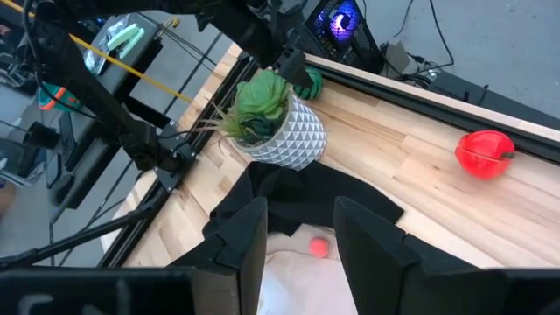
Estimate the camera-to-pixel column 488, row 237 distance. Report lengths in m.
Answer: Approx. 0.344 metres
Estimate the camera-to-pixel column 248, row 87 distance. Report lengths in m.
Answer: Approx. 0.453 metres
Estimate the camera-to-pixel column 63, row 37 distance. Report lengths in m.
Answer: Approx. 0.414 metres
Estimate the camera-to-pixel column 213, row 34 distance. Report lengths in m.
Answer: Approx. 2.734 metres
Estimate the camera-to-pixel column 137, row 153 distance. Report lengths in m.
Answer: Approx. 0.641 metres
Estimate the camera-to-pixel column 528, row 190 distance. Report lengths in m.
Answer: Approx. 0.341 metres
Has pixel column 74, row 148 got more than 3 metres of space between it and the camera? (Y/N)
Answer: N
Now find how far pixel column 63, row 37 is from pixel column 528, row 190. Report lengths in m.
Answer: Approx. 0.659 metres
